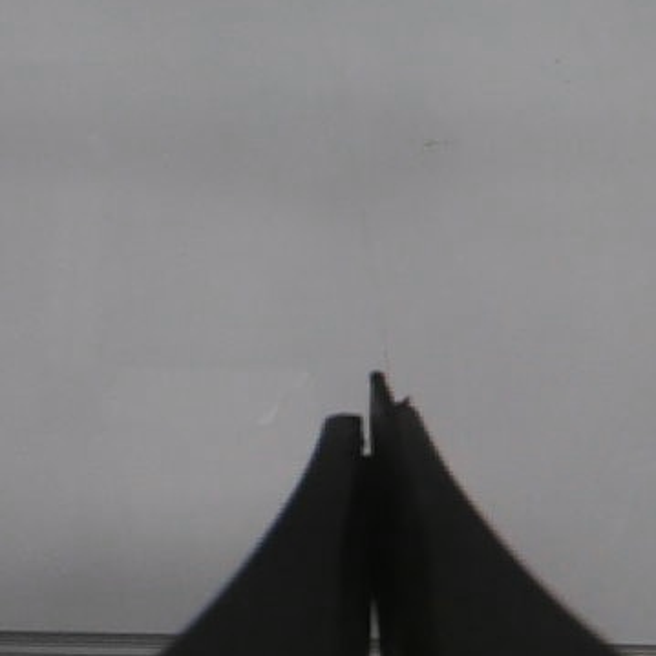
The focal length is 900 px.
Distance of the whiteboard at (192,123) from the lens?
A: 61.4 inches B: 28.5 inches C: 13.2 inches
C: 13.2 inches
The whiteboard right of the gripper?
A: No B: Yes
A: No
